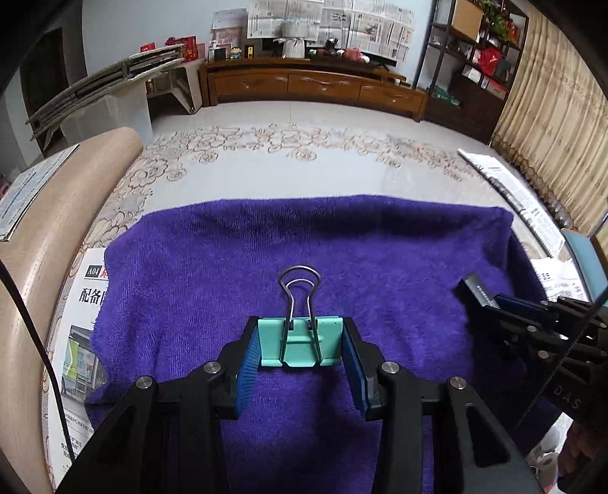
What's the difference between how far the spot at pixel (397, 240) is and how far the spot at pixel (282, 336) is from the camera?

6.6 cm more distance.

Would the green clip seen at (299, 342) be farther from the viewpoint than the towel seen at (266, 246)? Return a boolean.

False

Need depth of the spot at pixel (453, 117) from the camera.

Its depth is about 157.1 cm.

Please identify which of the spot at pixel (258, 452) and the spot at pixel (419, 176) is nearest the camera.

The closer one is the spot at pixel (258, 452).

The spot at pixel (354, 208) or the spot at pixel (401, 123), which one's closer?

The spot at pixel (354, 208) is nearer the lens.

How far is it from the towel seen at (266, 246) over to the green clip seen at (299, 342)?

roughly 7.3 cm

Say how far the spot at pixel (282, 336) is from the spot at pixel (258, 452).

It comes to 6.7 cm.

